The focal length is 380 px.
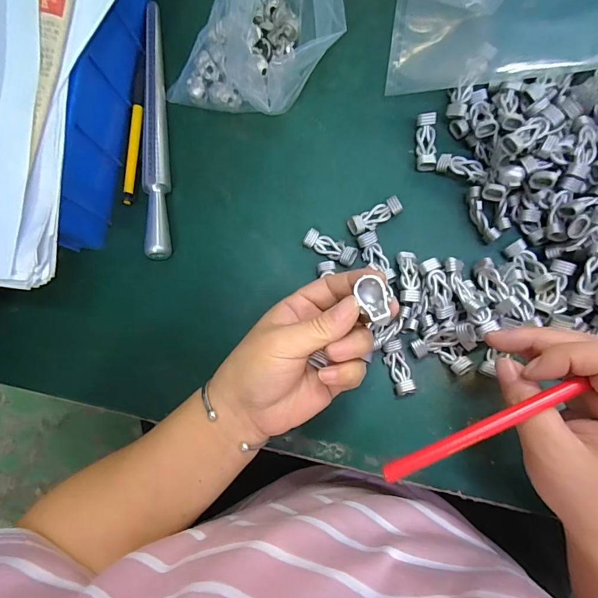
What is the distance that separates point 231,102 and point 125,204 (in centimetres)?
13.1

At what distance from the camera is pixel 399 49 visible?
0.348 meters

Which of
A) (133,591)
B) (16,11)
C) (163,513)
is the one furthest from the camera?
(16,11)

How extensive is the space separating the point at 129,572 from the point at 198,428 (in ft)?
0.280

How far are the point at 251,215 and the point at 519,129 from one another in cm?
21.2

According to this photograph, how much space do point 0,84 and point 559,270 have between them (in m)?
0.416

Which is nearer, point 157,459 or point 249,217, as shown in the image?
point 157,459

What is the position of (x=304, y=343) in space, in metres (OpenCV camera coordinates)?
(0.003, 0.028, 0.229)

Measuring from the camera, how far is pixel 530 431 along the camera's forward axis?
0.695ft

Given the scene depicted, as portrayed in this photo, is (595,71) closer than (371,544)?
No

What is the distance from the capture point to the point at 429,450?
0.213 meters

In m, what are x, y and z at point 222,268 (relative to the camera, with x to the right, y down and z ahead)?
(-0.068, -0.026, 0.332)

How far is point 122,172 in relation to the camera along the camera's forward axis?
0.347m

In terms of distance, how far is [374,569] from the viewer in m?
0.217

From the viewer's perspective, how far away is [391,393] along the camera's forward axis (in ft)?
0.993

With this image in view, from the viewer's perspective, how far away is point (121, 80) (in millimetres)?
339

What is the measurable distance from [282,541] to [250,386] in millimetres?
92

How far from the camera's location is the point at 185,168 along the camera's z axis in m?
0.349

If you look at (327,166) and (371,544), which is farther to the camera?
(327,166)

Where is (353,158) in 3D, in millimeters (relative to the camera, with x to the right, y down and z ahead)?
(45, -118, 337)

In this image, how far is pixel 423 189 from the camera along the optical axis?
32.9 centimetres

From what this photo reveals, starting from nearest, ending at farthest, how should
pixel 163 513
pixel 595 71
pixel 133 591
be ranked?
pixel 133 591 < pixel 163 513 < pixel 595 71

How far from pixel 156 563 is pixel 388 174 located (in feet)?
1.070
